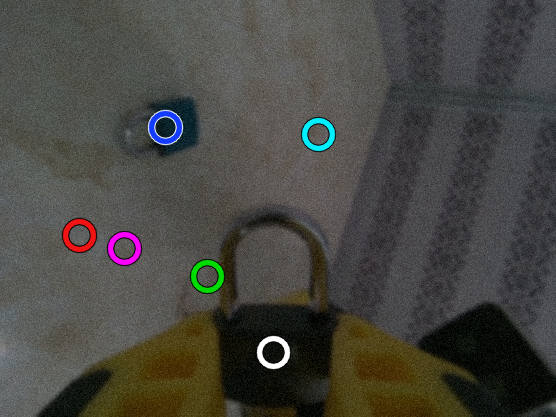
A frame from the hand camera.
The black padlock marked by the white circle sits 8 centimetres from the camera.
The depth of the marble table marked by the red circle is 21 centimetres.
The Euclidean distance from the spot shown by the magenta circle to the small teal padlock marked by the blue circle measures 9 centimetres.
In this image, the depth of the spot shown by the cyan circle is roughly 50 centimetres.
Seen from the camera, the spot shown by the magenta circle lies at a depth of 25 centimetres.
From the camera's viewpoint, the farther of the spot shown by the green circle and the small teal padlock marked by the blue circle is the spot shown by the green circle.
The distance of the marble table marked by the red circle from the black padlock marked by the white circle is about 18 centimetres.
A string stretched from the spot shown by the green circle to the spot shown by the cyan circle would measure 27 centimetres.
